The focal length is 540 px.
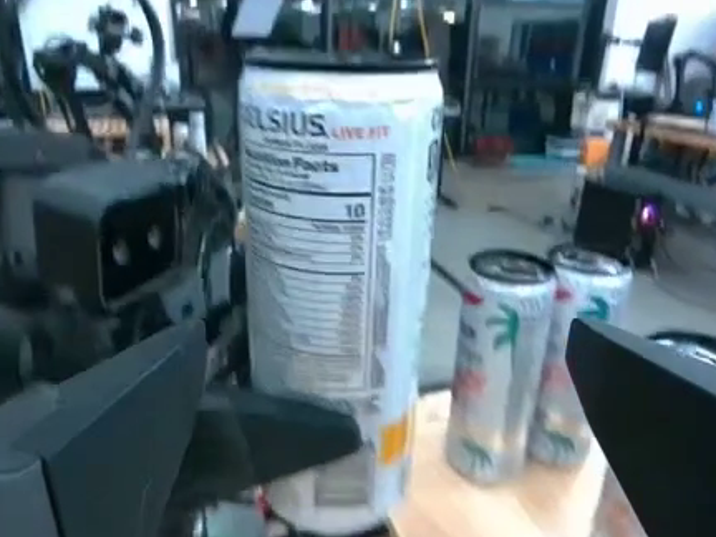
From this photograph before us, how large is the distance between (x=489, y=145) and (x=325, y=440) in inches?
207.41

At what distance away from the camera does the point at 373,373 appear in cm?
15.7

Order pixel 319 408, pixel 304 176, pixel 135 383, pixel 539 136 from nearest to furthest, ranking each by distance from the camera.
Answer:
pixel 135 383
pixel 304 176
pixel 319 408
pixel 539 136

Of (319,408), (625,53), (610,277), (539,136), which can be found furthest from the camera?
(539,136)

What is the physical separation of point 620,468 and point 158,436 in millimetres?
77

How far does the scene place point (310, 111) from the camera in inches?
4.74

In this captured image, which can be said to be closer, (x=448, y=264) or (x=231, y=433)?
(x=231, y=433)

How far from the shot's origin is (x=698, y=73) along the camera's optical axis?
131.54 inches

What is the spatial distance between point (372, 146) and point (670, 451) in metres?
0.083

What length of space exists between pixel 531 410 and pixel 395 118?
0.297 meters

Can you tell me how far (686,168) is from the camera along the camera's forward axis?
3.402 metres

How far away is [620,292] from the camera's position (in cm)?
33.9

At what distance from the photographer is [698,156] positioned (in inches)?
130.21

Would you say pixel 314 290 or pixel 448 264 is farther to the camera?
pixel 448 264

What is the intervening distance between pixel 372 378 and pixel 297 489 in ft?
0.156

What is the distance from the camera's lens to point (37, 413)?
67mm

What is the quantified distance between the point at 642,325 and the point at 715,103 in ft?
4.749

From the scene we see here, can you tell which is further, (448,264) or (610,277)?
(448,264)

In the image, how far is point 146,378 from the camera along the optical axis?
8.0cm

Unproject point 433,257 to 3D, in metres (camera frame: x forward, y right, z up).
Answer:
(3.355, 0.464, 0.068)

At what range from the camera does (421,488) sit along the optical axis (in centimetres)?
37.7

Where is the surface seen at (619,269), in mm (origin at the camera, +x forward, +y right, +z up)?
(344, 165, 0)

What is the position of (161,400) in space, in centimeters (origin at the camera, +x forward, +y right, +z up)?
(8.6, -3.1, -2.1)
